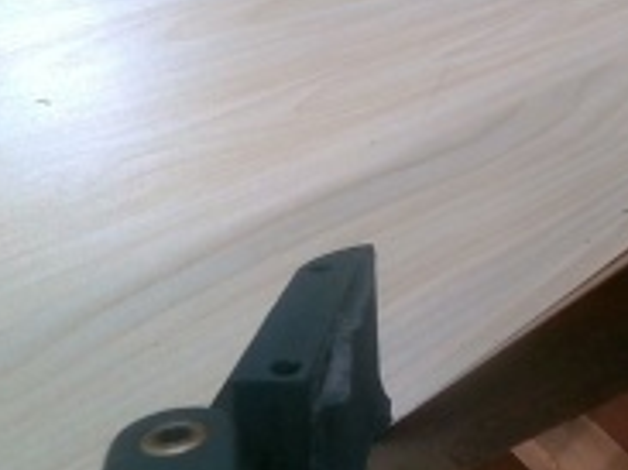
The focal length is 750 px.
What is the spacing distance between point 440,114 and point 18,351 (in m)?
0.21

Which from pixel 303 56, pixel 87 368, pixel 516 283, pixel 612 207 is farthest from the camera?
pixel 303 56

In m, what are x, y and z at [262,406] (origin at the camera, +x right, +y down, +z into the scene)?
(-0.005, 0.016, 0.073)

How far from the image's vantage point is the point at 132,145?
1.022 ft

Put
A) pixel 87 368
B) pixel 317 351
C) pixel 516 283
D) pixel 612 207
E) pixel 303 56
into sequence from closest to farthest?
pixel 317 351
pixel 87 368
pixel 516 283
pixel 612 207
pixel 303 56

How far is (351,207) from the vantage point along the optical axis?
0.30m

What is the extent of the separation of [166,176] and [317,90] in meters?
0.09

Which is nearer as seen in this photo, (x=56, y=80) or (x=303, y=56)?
(x=56, y=80)

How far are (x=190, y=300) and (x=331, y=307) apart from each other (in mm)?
182

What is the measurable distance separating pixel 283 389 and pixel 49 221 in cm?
22.5

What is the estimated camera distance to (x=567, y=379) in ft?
0.21

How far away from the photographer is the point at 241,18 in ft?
1.26

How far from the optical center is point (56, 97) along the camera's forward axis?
0.32 meters

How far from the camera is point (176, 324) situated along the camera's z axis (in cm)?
25.7

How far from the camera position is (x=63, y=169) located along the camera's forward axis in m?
0.30

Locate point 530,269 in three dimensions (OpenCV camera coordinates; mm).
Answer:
(88, 14, 295)

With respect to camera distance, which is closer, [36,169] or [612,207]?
[36,169]

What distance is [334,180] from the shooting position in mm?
314

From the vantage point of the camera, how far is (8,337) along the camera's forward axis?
247mm

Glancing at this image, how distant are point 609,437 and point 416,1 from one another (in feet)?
0.91

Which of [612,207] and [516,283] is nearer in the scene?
[516,283]

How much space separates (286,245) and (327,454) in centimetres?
21.1

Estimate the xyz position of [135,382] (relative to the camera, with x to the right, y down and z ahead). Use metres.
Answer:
(-0.053, 0.045, 0.241)
